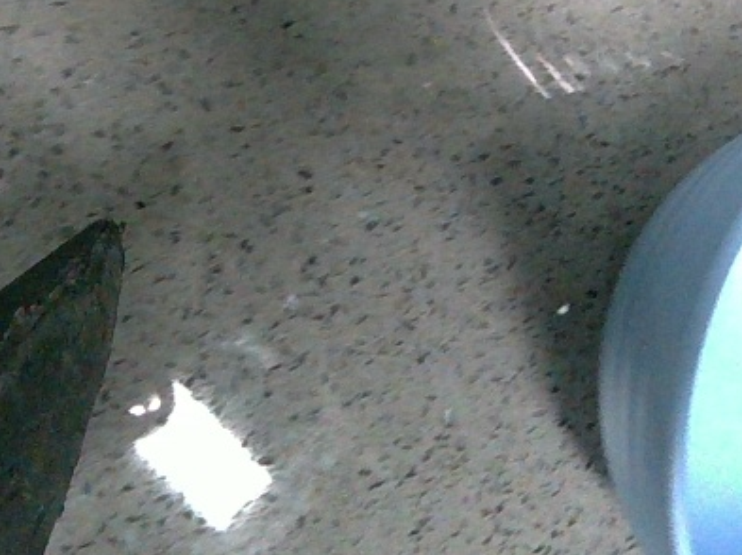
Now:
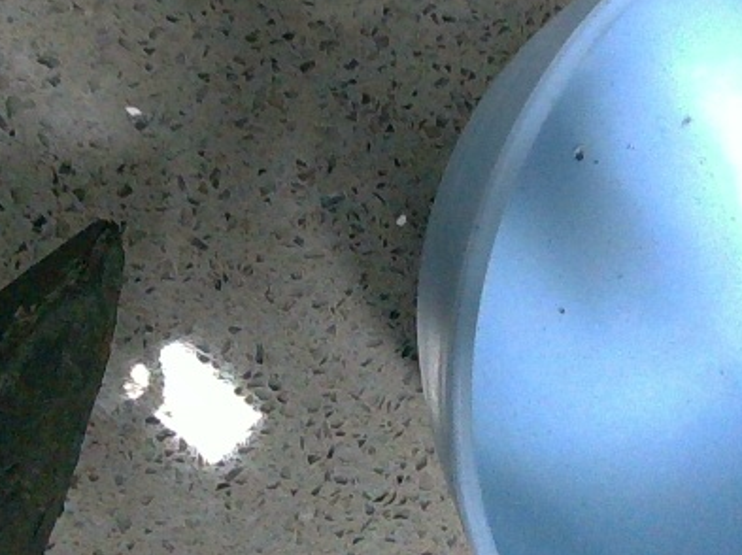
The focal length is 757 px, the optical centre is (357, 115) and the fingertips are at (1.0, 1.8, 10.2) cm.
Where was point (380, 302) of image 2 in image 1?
[544, 378]
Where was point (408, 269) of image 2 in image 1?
[567, 351]
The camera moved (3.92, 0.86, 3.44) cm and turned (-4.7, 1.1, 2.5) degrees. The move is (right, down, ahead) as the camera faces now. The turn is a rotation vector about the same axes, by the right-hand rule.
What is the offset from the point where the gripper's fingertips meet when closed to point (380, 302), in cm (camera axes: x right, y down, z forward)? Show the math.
In image 1: (544, 378)
Lens distortion: small
Without the rotation = (544, 378) rotated by (4.7, -1.1, -2.5) degrees = (534, 301)
Parallax in x = 534 − 380 = 154 px
Pixels from centre = 534 − 357 = 177 px
Depth = (focal length × move right − pixels from centre × move ahead) / parallax = (757 × 3.92 − 177 × 3.44) / 154 = (2967.44 − 608.88) / 154 = 2358.56 / 154 = 15.3 cm
Right of the camera = (x − centre x) × depth / focal length = (380 − 357) × 15.3 / 757 = 0.5 cm
Down from the camera = (y − centre y) × depth / focal length = (302 − 115) × 15.3 / 757 = 3.8 cm
From the fingertips = (right, down, depth) − fingertips = (0.5, 3.8, 15.3) − (1.0, 1.8, 10.2) = (-0.5, 2.0, 5.1) cm
Between the fingers? no
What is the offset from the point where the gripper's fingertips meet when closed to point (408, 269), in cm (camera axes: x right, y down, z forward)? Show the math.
In image 1: (567, 351)
Lens distortion: small
Without the rotation = (567, 351) rotated by (4.7, -1.1, -2.5) degrees = (556, 275)
Parallax in x = 556 − 408 = 148 px
Pixels from centre = 556 − 357 = 199 px
Depth = (focal length × move right − pixels from centre × move ahead) / parallax = (757 × 3.92 − 199 × 3.44) / 148 = (2967.44 − 684.56) / 148 = 2282.88 / 148 = 15.4 cm
Right of the camera = (x − centre x) × depth / focal length = (408 − 357) × 15.4 / 757 = 1.0 cm
Down from the camera = (y − centre y) × depth / focal length = (269 − 115) × 15.4 / 757 = 3.1 cm
From the fingertips = (right, down, depth) − fingertips = (1.0, 3.1, 15.4) − (1.0, 1.8, 10.2) = (0.0, 1.3, 5.2) cm
Between the fingers? no
